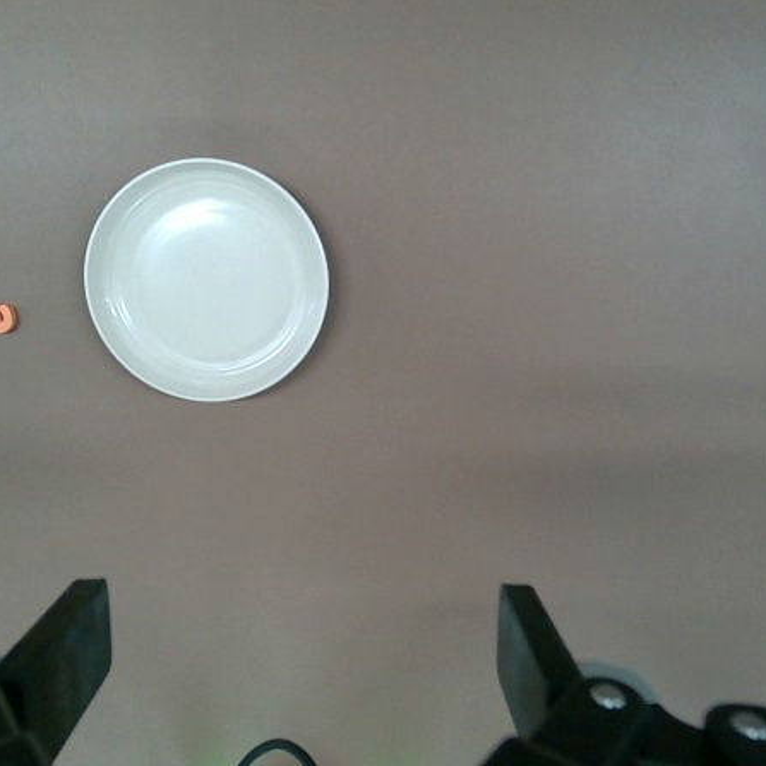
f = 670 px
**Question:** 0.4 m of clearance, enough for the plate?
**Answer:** yes

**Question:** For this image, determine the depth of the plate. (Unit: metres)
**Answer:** Its depth is about 0.561 m.

